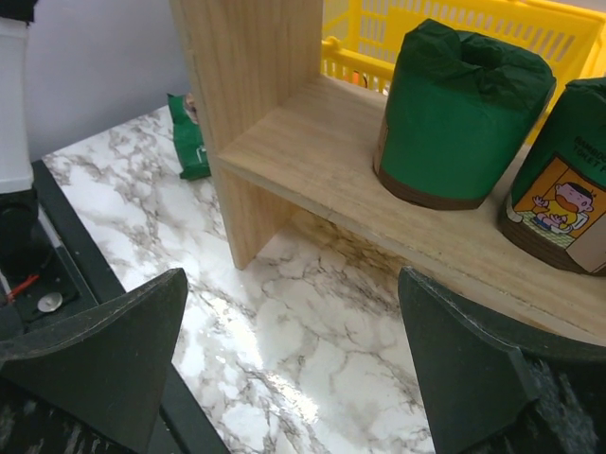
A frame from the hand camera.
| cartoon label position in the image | (567, 179) |
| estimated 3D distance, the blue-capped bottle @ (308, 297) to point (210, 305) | can't see any blue-capped bottle |
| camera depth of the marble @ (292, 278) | 534 mm |
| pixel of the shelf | (311, 143) |
